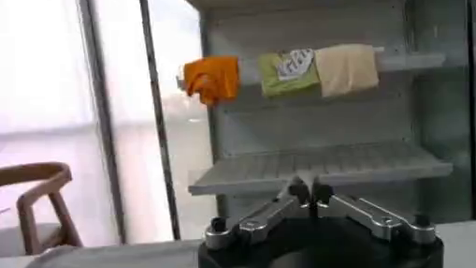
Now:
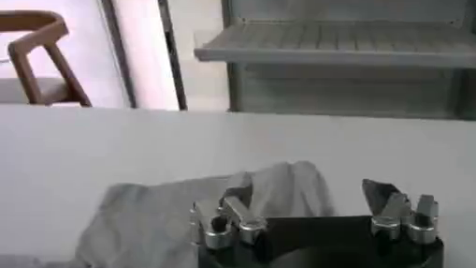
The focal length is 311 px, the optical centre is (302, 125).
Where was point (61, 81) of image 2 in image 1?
[58, 225]
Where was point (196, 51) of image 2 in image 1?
[190, 187]
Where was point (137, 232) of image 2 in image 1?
out of view
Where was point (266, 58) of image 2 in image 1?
[250, 188]
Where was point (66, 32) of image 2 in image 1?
[70, 179]
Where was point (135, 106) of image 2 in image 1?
[125, 243]
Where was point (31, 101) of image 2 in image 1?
[27, 249]
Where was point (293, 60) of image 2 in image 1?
[273, 187]
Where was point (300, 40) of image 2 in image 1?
[278, 169]
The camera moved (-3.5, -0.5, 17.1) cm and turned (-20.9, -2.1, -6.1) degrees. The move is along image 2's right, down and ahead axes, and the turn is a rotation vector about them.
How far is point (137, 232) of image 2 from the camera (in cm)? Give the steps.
In image 1: out of view, so can't triangulate
Depth ≈ 21.7 cm
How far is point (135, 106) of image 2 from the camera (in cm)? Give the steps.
In image 1: (125, 243)
Lens distortion: small
Corrected for the turn = (125, 243) rotated by (20.9, 2.1, 6.1) degrees = (144, 106)
Parallax in x = 144 - 135 = 9 px, too small to triangulate
Depth ≈ 175.8 cm
